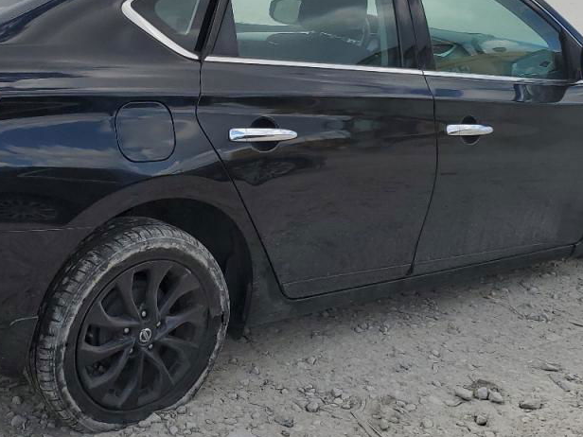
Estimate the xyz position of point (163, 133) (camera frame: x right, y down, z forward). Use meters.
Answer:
(-0.40, -0.26, 3.00)

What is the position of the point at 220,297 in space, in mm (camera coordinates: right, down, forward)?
(-242, 269, 3337)

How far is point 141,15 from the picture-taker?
3.05 m

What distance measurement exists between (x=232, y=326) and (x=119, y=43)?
116 cm

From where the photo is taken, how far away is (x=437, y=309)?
4511 mm

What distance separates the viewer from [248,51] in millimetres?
3306

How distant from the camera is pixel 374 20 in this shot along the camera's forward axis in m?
3.75

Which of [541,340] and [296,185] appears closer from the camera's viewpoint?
[296,185]

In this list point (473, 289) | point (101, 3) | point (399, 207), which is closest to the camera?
point (101, 3)

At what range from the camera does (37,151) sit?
8.93 ft

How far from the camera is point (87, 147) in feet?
9.25

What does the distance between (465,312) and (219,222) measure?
63.8 inches

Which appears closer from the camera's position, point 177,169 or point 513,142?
point 177,169

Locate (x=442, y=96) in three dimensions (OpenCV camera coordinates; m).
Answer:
(0.59, -0.48, 3.86)

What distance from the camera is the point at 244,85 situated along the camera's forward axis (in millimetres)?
3230

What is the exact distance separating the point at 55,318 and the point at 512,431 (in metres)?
1.68

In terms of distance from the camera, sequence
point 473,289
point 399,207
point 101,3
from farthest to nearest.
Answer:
point 473,289
point 399,207
point 101,3

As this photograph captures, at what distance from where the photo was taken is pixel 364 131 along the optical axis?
358 centimetres

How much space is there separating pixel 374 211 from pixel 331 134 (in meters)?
0.41

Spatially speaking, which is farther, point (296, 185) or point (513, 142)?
point (513, 142)

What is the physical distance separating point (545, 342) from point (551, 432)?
0.79 m

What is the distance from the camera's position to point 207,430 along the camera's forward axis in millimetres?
3326

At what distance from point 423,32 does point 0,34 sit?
1.76 meters
